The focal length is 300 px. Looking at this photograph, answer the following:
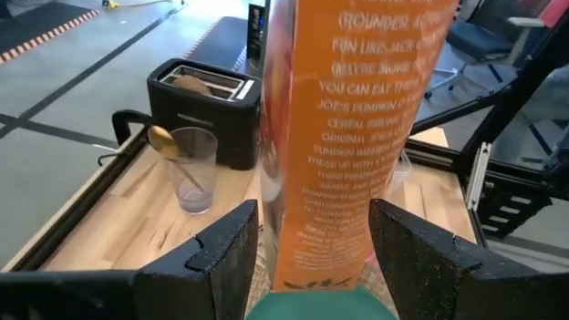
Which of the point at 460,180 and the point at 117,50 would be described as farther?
the point at 117,50

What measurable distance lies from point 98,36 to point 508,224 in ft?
10.95

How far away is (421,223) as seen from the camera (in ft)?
0.27

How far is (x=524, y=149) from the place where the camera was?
8.218ft

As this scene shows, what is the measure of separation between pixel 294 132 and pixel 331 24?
3.6 cm

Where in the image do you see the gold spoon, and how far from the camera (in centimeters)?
[163,142], 40.2 centimeters

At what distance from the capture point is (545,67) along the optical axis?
0.53 meters

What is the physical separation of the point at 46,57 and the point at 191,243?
3096 millimetres

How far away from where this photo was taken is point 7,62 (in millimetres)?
2240

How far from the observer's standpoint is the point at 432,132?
0.84 metres

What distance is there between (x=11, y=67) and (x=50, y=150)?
3.554 ft

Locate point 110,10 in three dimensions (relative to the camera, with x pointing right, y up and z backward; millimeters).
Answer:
(-1883, 1620, -3193)

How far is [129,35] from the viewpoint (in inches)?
112.31

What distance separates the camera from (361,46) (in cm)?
8.4

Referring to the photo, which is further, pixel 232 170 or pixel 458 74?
pixel 458 74

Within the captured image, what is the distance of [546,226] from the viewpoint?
191.4 cm

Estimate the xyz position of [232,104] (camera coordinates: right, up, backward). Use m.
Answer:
(-0.095, 0.101, -0.538)

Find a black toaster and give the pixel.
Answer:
(207, 99)
